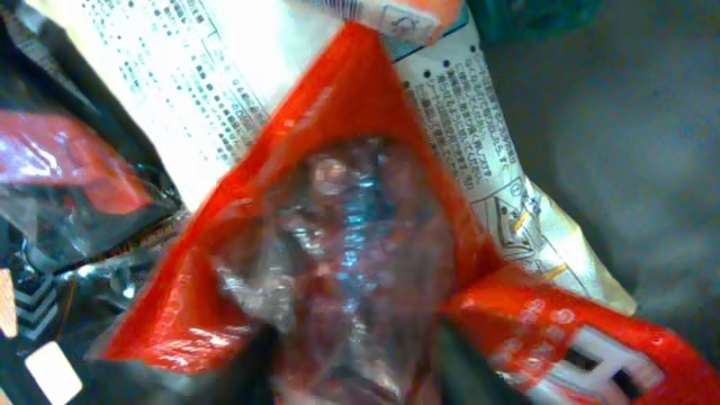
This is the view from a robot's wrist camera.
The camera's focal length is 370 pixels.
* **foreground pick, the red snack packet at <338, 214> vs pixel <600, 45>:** red snack packet at <338, 214>
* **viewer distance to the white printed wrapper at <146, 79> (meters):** 0.105
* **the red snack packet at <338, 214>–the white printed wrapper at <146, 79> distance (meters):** 0.069
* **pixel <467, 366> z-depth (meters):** 0.066
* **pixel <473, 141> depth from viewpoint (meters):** 0.110
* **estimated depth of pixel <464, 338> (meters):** 0.077
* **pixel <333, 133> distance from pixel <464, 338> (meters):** 0.060
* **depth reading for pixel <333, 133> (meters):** 0.099
